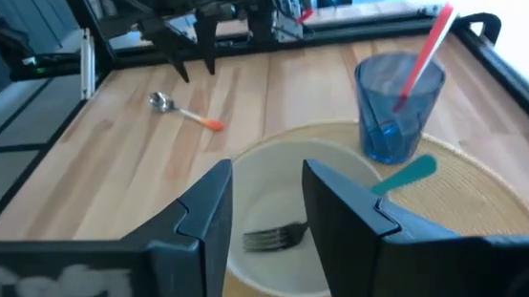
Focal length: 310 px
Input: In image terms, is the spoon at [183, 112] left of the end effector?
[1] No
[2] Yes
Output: [2]
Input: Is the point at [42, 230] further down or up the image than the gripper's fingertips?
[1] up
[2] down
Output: [2]
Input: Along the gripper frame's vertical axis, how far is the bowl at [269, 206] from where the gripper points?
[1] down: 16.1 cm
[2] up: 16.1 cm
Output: [1]
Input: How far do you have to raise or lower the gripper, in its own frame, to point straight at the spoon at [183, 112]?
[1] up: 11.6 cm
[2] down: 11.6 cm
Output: [2]
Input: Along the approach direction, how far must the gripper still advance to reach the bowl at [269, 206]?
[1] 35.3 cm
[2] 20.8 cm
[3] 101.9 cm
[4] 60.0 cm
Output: [2]
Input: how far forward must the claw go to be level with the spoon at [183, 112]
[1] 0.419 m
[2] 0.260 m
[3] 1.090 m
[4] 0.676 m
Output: [1]
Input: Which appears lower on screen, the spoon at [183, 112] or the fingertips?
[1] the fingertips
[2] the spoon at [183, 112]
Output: [1]
